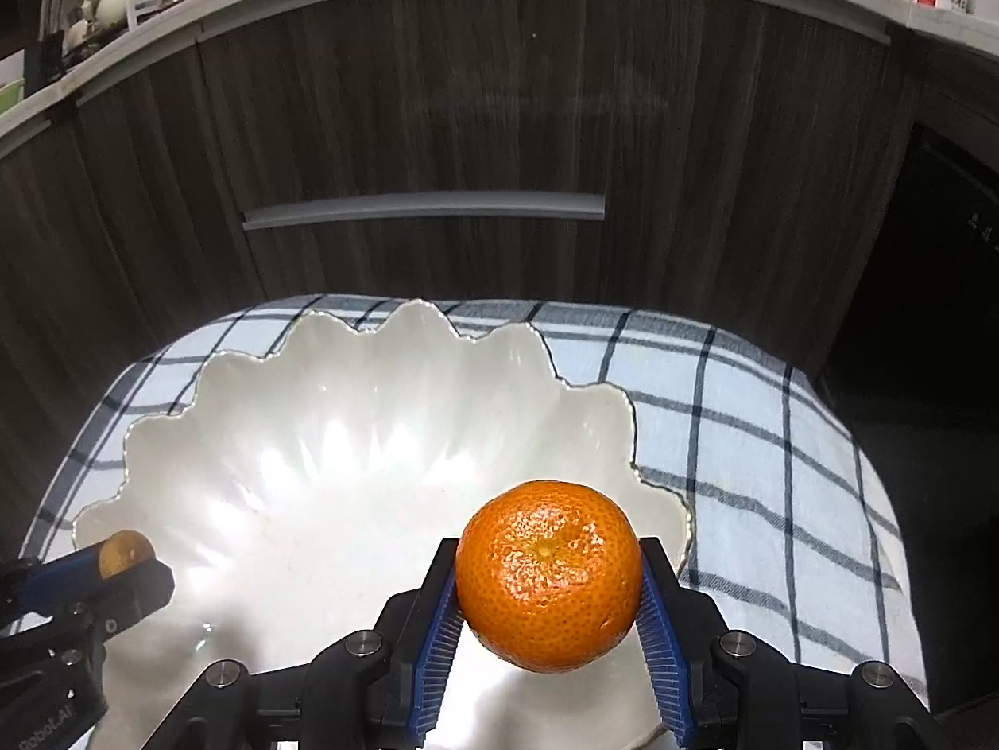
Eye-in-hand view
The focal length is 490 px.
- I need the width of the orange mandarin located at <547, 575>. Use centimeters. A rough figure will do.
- 4 cm.
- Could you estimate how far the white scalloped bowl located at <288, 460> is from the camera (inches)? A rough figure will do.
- 10 in.
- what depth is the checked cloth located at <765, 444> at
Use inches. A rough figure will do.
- 11 in.
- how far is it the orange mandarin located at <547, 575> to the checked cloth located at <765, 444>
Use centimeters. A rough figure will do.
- 22 cm.
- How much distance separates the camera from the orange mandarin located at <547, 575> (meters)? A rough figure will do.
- 0.09 m.
